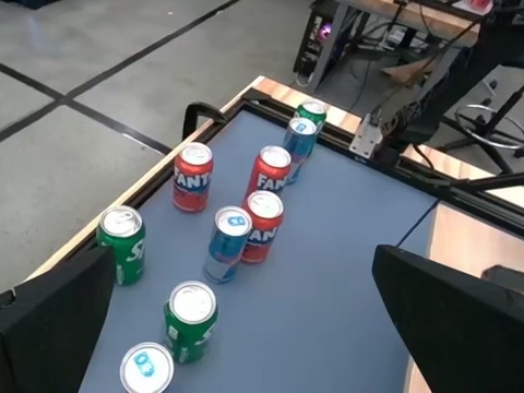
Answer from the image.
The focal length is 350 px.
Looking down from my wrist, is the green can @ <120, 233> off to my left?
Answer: Yes
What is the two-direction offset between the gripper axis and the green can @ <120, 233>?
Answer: You'd move 13.6 cm left and 14.9 cm down.
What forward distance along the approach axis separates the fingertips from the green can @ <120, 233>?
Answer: I'd say 33.3 cm.
